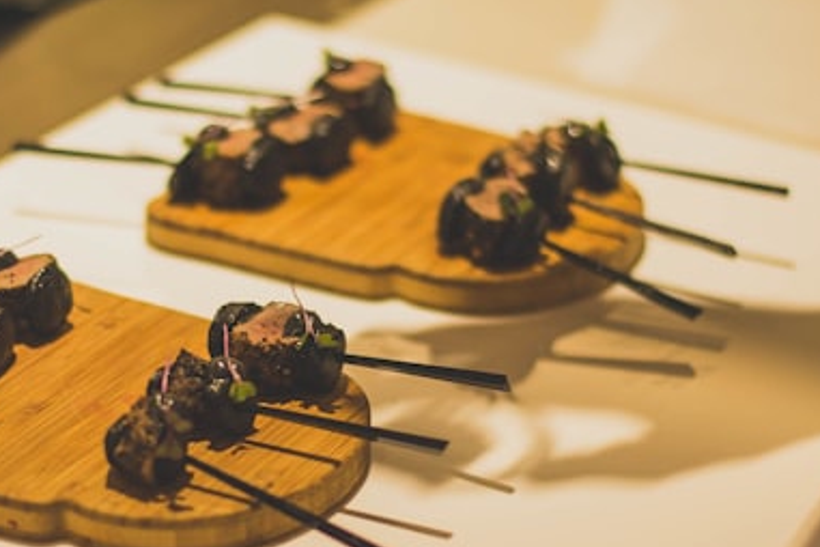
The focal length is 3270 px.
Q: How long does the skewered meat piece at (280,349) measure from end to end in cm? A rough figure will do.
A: 5
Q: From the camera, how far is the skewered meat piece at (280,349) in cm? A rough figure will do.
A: 106
